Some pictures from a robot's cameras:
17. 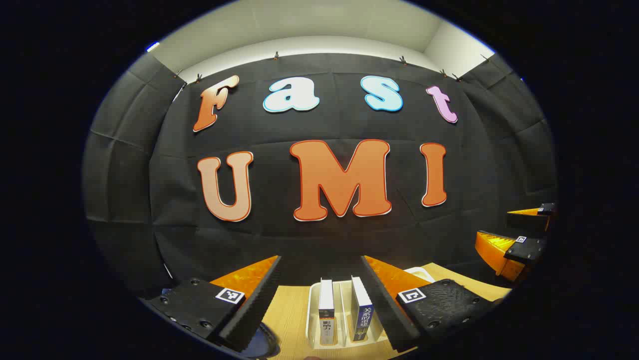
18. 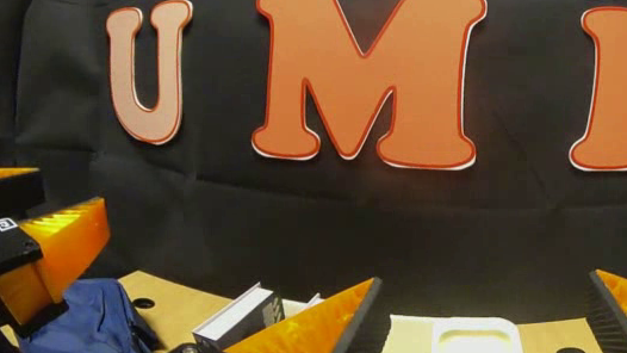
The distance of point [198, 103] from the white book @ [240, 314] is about 0.415 m.
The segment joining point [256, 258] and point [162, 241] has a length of 0.256 m.
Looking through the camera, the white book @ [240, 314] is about 0.406 m away.
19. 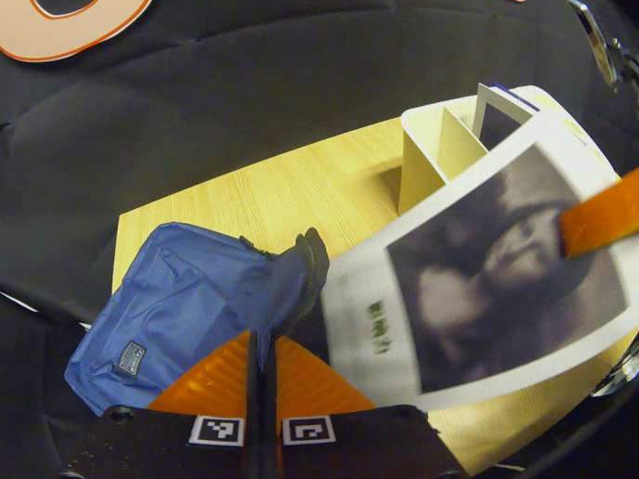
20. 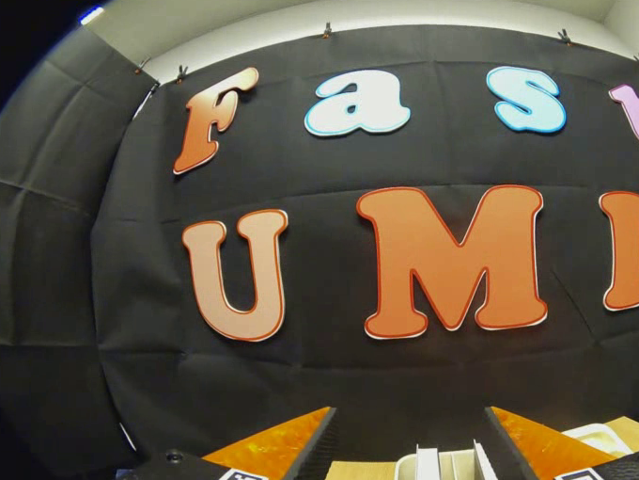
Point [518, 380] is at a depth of 0.457 m.
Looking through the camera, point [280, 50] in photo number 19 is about 0.373 m away.
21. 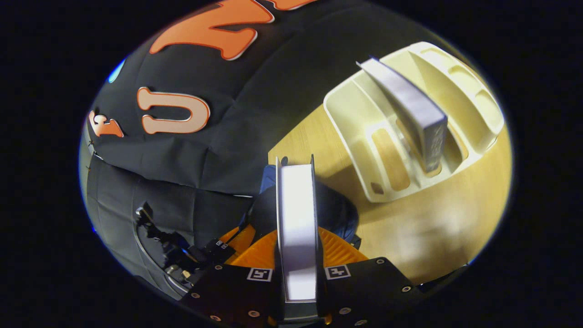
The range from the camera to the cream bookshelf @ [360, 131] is 0.340 m.
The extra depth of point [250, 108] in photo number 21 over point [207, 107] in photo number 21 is 0.078 m.
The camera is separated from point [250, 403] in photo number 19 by 0.082 m.
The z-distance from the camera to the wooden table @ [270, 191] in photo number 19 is 0.541 m.
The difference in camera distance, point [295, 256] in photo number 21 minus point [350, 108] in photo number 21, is -0.173 m.
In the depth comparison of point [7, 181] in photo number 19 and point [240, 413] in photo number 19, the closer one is point [240, 413] in photo number 19.
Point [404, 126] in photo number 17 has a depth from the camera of 0.531 m.
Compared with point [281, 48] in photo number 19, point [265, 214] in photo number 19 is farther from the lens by 0.138 m.
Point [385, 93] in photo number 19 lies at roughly 0.543 m from the camera.
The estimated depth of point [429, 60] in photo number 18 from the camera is 0.494 m.
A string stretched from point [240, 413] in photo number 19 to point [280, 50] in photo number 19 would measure 0.494 m.
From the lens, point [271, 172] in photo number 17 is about 0.577 m away.
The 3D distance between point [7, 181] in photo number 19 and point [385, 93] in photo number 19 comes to 0.777 m.
